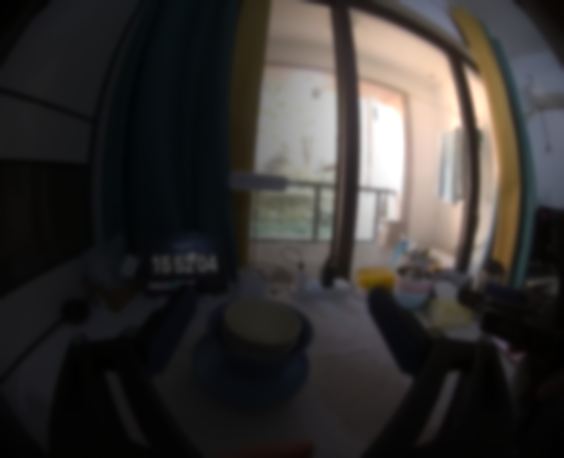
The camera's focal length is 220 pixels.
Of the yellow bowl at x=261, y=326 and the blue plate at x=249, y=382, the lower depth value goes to the blue plate.
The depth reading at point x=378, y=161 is 238.6 cm.
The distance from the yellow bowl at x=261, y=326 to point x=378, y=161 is 259.0 cm.
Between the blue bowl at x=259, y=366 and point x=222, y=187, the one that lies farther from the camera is point x=222, y=187.
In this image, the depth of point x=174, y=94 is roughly 50.2 cm.
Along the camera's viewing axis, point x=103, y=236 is 49.7 cm out.
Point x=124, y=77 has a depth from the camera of 41.5 cm.
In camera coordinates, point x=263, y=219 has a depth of 222.3 cm.
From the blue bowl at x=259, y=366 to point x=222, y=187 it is 46.1 cm.
